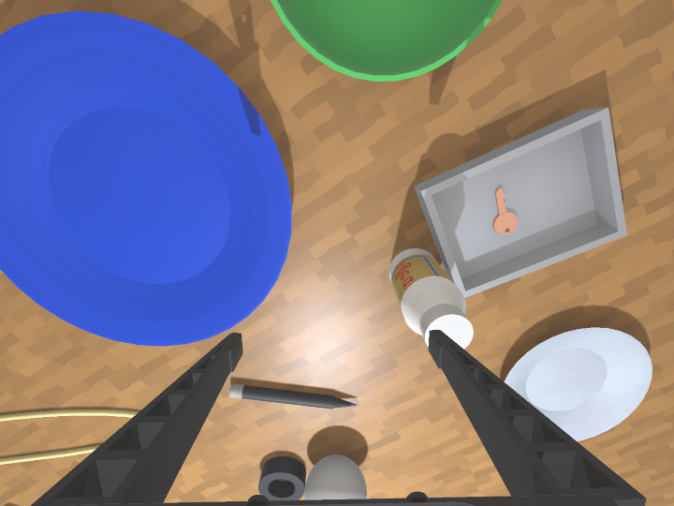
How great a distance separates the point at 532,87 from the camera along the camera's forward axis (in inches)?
9.31

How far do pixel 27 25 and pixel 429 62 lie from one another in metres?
0.255

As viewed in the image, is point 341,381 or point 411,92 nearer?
point 411,92

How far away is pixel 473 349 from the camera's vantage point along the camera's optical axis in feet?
1.048

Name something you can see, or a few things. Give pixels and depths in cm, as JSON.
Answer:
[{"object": "marker", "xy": [287, 396], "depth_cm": 32.6}, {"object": "plate", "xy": [134, 182], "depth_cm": 25.6}, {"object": "ball", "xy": [335, 480], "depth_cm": 32.3}, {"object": "bottle", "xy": [429, 297], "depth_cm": 21.1}, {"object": "key", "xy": [504, 215], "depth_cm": 26.4}, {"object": "tray", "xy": [541, 195], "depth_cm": 26.2}]

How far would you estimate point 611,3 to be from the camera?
0.717ft

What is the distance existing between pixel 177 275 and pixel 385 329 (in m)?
0.199

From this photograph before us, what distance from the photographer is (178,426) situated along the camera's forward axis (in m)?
0.104

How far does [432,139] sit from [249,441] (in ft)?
1.209

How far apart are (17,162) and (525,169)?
1.301ft

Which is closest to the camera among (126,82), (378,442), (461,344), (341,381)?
(461,344)

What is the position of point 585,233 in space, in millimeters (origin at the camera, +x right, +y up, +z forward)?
(208, 16, 267)

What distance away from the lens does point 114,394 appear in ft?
1.106

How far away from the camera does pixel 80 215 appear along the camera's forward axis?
10.44 inches

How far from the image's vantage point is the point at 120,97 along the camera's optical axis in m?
0.232

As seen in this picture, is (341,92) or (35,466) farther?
(35,466)

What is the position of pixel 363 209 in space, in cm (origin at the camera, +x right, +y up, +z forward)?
(2.3, 3.7, 26.8)

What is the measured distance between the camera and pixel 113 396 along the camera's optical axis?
0.339m
